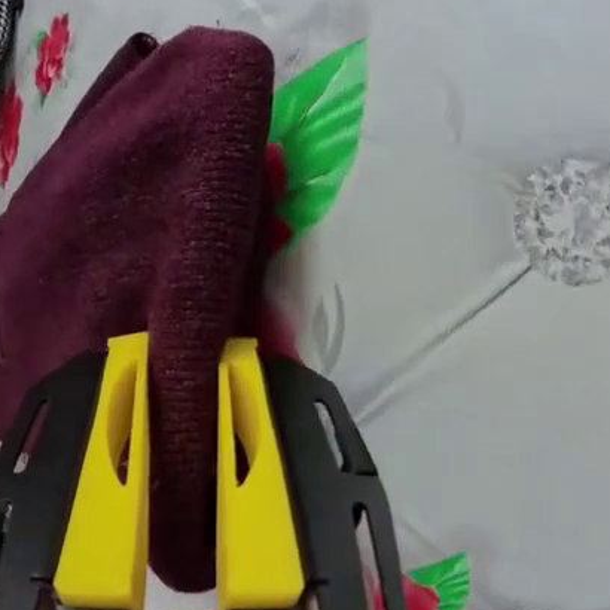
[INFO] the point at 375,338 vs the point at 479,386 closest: point at 479,386
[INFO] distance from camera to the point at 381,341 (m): 0.154
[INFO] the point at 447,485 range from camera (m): 0.140
